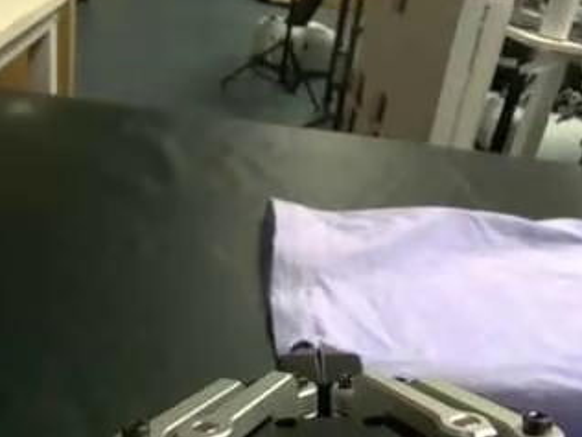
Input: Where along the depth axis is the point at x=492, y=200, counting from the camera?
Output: Roughly 0.528 m.
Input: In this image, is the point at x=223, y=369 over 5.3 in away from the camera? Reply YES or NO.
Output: YES.
